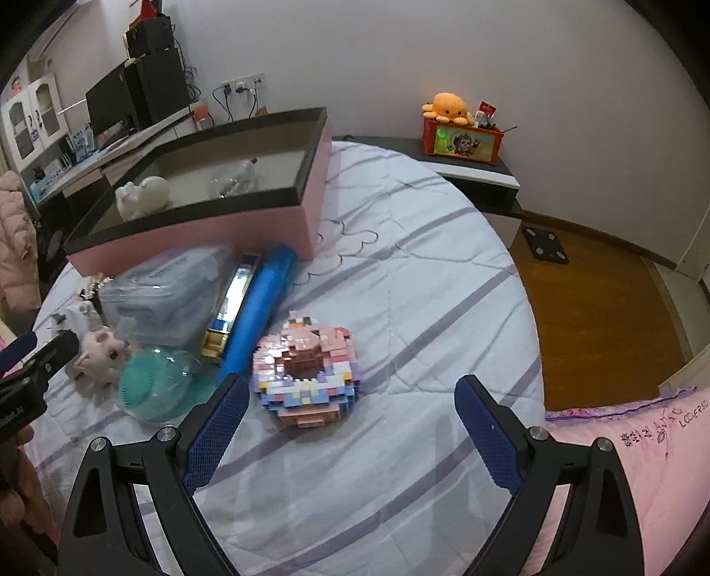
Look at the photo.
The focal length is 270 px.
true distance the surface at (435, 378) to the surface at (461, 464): 2 in.
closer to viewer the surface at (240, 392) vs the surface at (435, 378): The surface at (240, 392).
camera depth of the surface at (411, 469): 4 in.
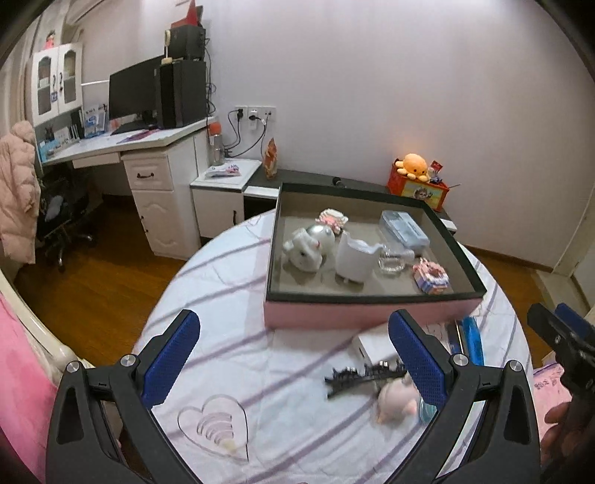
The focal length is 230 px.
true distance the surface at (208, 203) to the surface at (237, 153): 16 in.
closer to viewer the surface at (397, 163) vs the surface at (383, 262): The surface at (383, 262).
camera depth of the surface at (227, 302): 10 in.
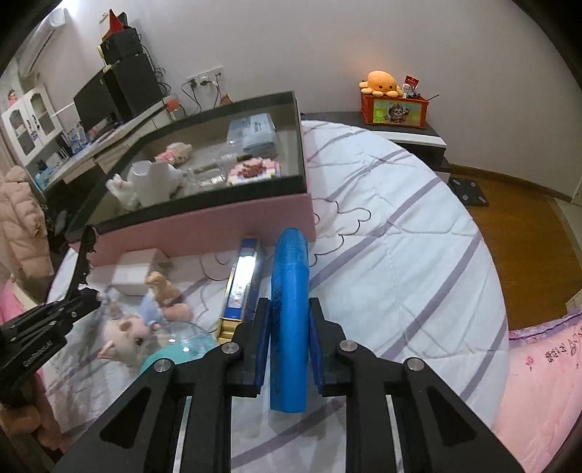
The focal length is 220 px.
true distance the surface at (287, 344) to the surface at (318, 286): 2 in.
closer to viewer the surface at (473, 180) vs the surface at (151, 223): The surface at (151, 223).
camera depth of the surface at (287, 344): 4 in.
